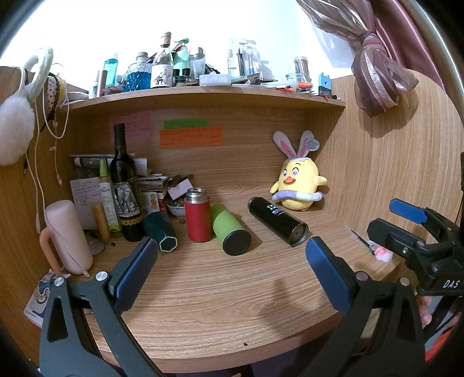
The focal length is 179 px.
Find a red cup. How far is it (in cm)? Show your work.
Pixel: (198, 216)
Edge pixels: (185, 216), (211, 214)
Apparent span = sqrt((211 - 185)^2 + (216 - 214)^2) = 26 px
True span ≈ 5.8 cm
Depth = focal length * true span / apparent span = 179 * 5.8 / 26 = 39.9 cm
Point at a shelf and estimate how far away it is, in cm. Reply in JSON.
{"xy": [203, 96], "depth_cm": 35.5}
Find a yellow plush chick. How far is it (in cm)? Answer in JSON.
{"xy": [295, 180], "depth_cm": 53.2}
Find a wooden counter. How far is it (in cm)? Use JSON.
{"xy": [220, 293], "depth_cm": 26.8}
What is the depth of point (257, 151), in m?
0.614
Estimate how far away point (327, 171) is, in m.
0.535
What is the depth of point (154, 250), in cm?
9.9
